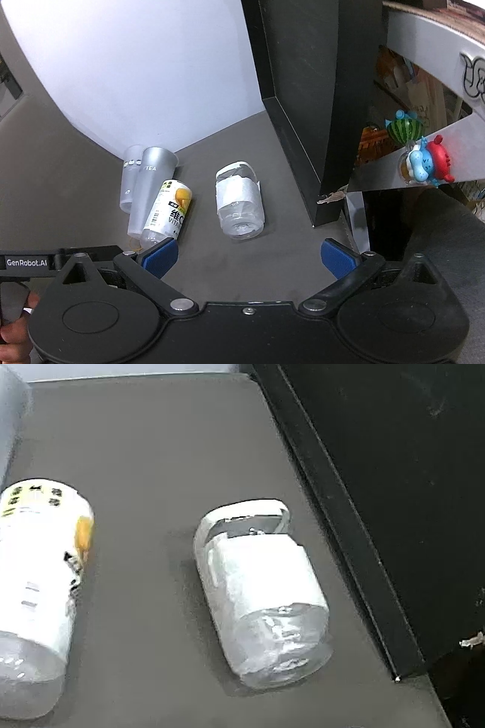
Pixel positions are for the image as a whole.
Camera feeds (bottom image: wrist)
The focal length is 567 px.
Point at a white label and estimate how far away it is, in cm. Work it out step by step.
Location: (264, 592)
Endpoints: (212, 582), (310, 567)
Apparent span = √((310 - 212)² + (582 - 567)²) = 99 px
Actual span ≈ 5.7 cm
Depth = focal length × actual span / apparent span = 567 × 5.7 / 99 = 32.6 cm
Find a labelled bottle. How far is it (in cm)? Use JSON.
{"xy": [23, 597], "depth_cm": 27.3}
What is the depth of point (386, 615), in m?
0.382
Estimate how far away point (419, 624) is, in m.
0.375
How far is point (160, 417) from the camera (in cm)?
42.8
